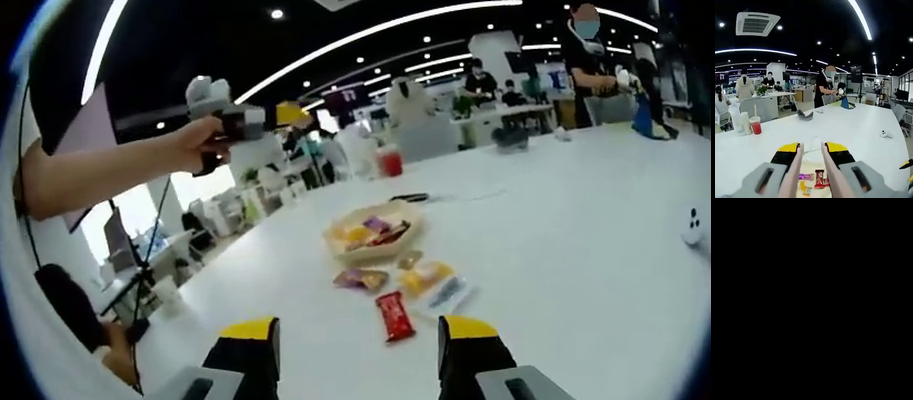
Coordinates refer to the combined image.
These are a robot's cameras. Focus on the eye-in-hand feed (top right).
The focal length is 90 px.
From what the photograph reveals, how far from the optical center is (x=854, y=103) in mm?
1637

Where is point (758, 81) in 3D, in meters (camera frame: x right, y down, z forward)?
(-3.388, -1.113, 4.489)

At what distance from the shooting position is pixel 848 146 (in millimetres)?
454

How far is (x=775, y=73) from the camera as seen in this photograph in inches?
195.42

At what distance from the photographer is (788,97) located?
4.318 m

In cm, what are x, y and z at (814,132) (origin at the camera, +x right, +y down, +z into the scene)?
(0.6, 25.4, 63.3)

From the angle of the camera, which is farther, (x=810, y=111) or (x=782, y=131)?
(x=810, y=111)

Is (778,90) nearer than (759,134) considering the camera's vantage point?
No

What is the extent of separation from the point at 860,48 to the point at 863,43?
446 millimetres

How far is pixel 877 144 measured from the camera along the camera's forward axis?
0.411m

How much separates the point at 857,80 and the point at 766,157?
2041mm

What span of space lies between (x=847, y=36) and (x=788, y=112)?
12.103 ft

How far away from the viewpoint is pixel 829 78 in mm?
1580

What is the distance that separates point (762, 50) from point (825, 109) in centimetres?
333.7

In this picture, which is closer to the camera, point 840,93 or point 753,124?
point 753,124

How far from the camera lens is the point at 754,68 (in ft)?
15.577

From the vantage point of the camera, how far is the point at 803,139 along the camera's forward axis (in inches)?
20.95
